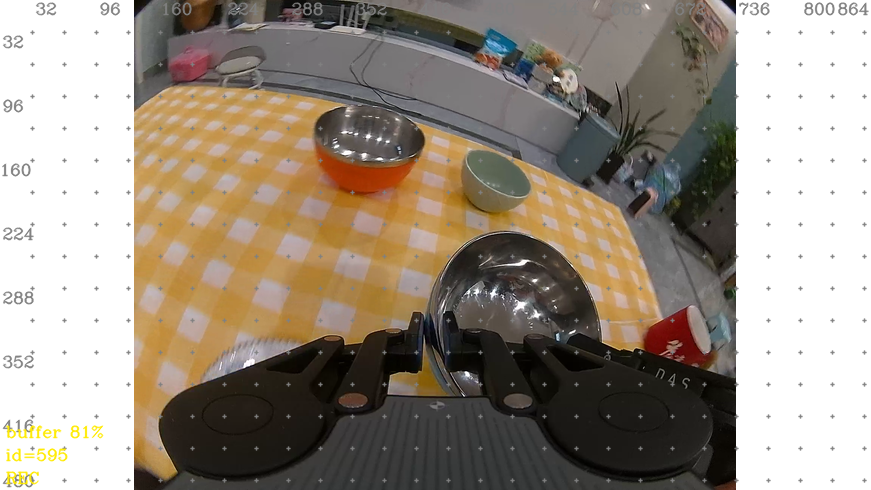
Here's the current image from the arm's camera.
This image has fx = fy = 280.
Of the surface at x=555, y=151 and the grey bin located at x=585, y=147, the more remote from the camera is the surface at x=555, y=151.
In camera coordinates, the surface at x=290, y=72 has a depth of 4 feet.
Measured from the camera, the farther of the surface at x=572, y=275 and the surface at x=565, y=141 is the surface at x=565, y=141.
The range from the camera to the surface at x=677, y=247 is 5 feet.
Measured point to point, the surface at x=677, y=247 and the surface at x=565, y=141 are 4 feet apart.
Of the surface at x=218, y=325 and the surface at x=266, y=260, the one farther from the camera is the surface at x=266, y=260.
